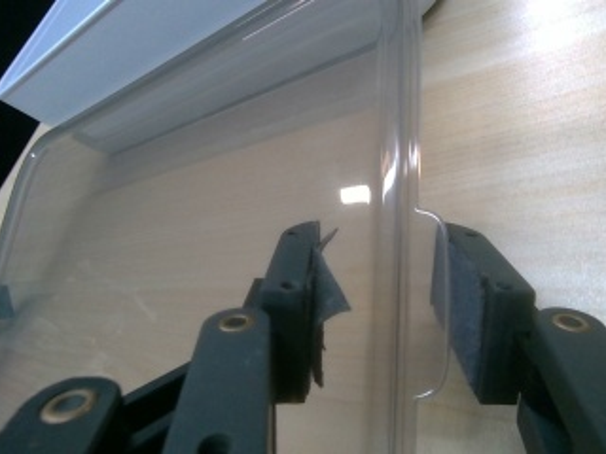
Query: Point (419,154) nearer to the lens than point (375,89)? Write 1 for yes and 0 for no.
Result: 1
Query: Point (597,216) nearer to the lens than point (527,309)? Write 1 for yes and 0 for no.
Result: 0
Query: Point (391,280) nearer to the lens than point (169,331)? Write 1 for yes and 0 for no.
Result: 1
Query: Tell me the distance between the camera and point (285,366). (Unit: centimeters) Roughly is fine.
Result: 8 centimeters
Query: What is the true 3D distance from point (375,89) to point (527,309) in centimeters? Roughly is fine.
Result: 13 centimeters
Query: Length of the straight line joining point (285,366) and point (169,331) in centimeters? Roughly is fine.
Result: 15 centimeters
